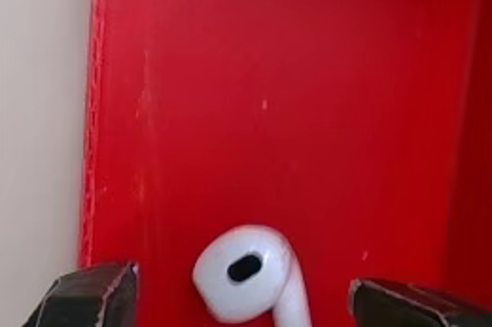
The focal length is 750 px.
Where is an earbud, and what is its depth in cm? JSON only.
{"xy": [248, 273], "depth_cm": 12.9}
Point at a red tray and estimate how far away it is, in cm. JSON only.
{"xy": [245, 51], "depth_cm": 12.8}
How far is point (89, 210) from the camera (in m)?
0.128
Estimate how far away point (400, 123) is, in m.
0.136
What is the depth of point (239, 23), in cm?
12.7
